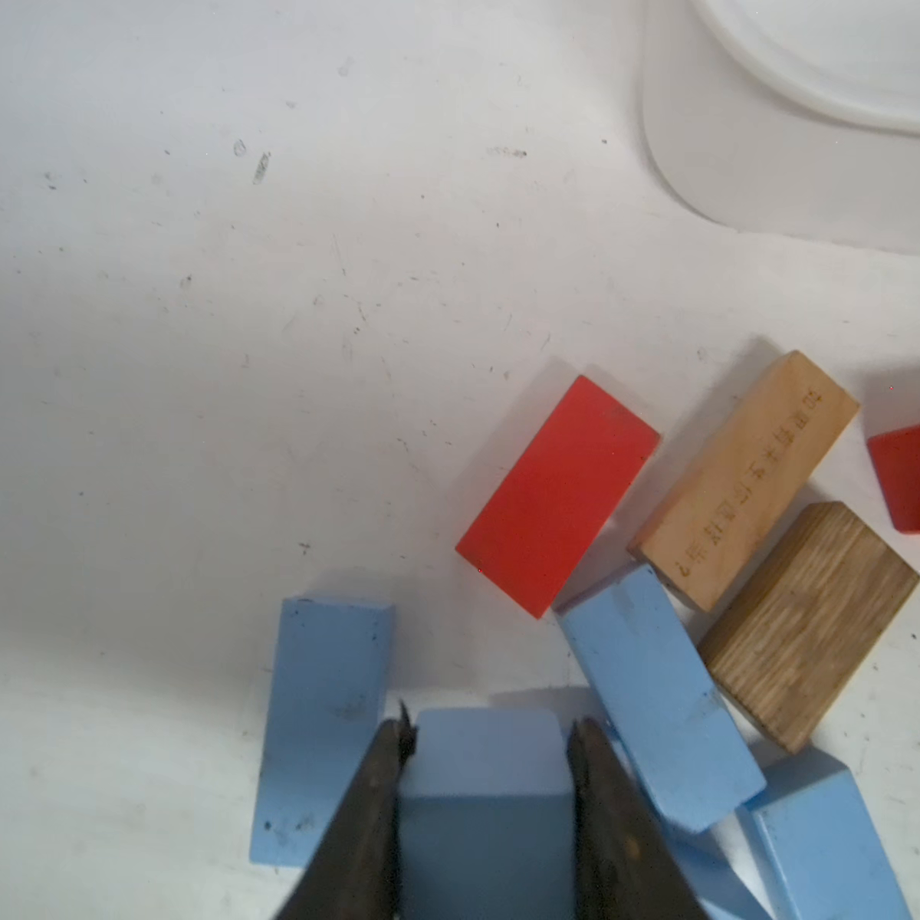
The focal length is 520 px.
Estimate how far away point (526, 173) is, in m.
0.18
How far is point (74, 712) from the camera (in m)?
0.15
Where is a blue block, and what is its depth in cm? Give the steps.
Pixel: (485, 803)
Edges: (398, 814), (574, 814)
Size in the image = 574 - 398 = 176 px
Actual size: about 2.6 cm
Distance = focal length * actual size / size in the image = 520 * 2.6 / 176 = 7.7 cm
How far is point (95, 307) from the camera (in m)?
0.17
